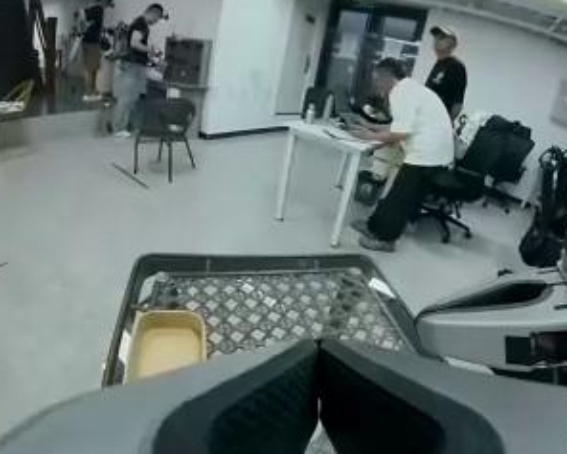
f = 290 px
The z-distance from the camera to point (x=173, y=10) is 328 cm.
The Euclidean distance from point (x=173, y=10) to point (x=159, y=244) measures 352 cm.
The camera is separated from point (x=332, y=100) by 205 cm.
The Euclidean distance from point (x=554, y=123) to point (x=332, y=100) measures 374 cm.
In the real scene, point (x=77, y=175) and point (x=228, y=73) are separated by 226 cm, point to point.
